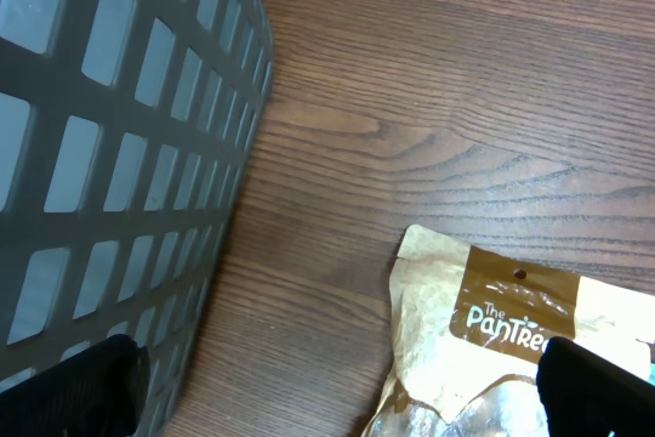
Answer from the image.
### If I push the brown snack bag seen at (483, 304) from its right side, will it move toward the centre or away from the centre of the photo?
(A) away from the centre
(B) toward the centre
(B)

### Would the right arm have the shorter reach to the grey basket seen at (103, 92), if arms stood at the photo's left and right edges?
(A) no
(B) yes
(A)

